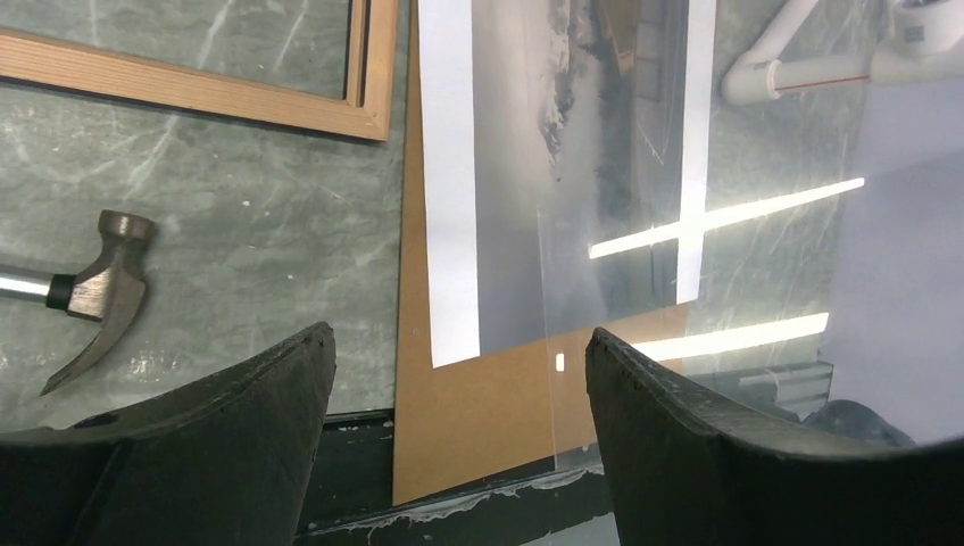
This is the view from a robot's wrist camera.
**Question:** Please estimate how far the hammer located at (98, 295) lies ahead of the gripper tips along its pointing axis. Answer in centimetres. Tell me briefly.
**Answer:** Approximately 4.1 centimetres.

**Question:** Left/right offset of the hammer located at (98, 295) with respect to the end effector (centimetres)? Tell me briefly.
**Answer:** About 15.7 centimetres left, I think.

